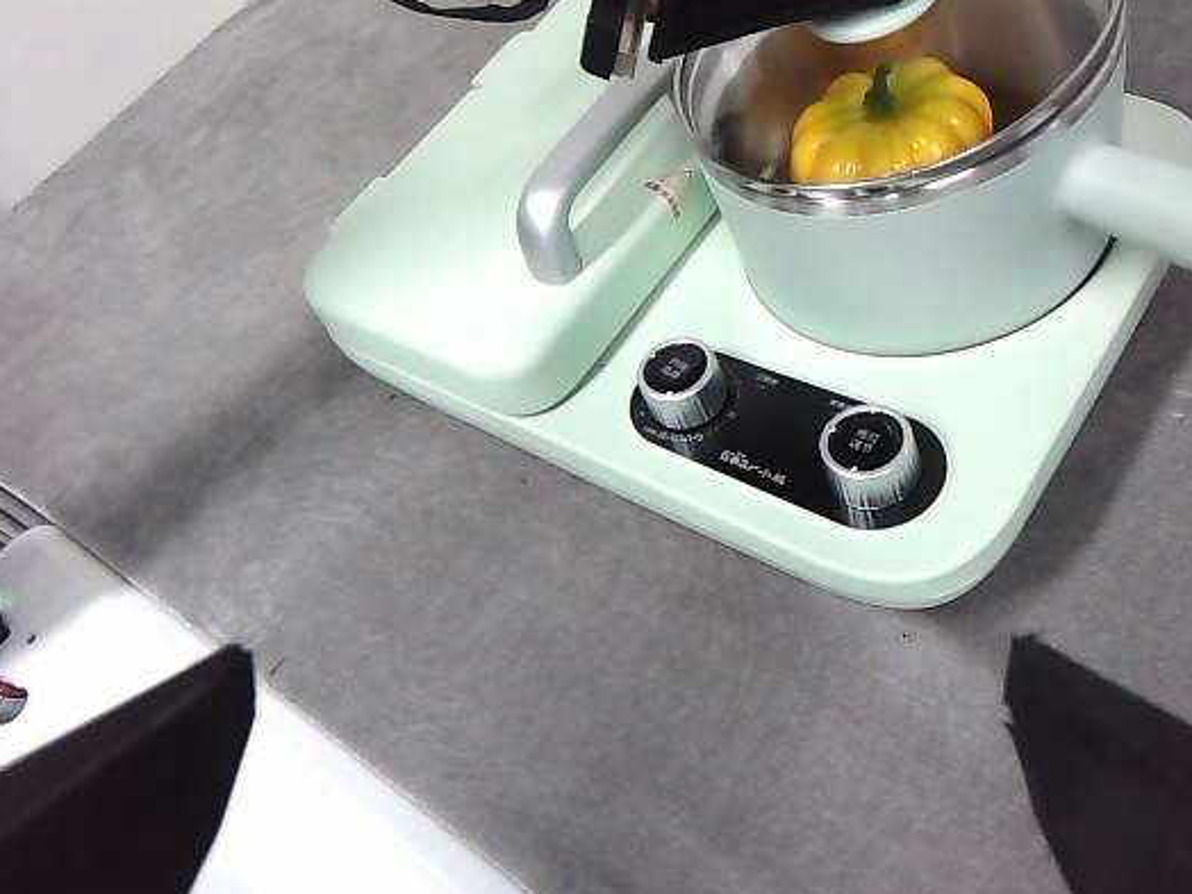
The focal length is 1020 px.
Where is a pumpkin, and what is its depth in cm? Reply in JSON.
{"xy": [890, 121], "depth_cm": 40.2}
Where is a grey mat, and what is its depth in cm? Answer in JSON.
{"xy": [456, 640], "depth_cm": 45.5}
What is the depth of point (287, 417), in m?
0.577
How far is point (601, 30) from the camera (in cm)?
36.1
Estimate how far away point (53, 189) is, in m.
0.822
